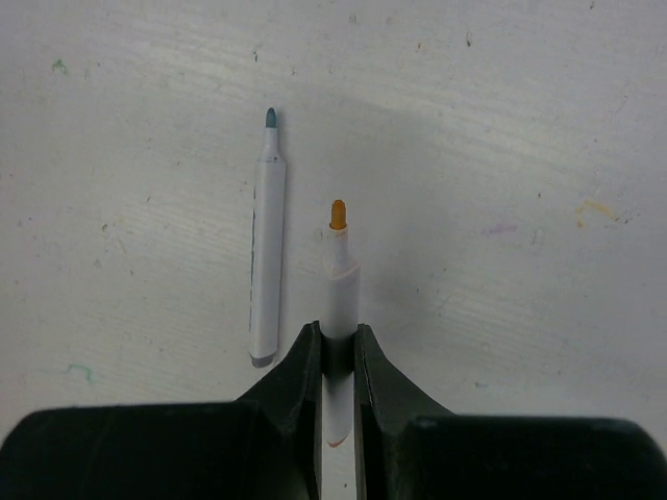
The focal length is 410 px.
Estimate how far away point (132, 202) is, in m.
0.18
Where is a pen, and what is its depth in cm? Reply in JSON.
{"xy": [269, 174], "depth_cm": 16.2}
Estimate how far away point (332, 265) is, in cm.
13.6
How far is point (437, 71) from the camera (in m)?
0.15
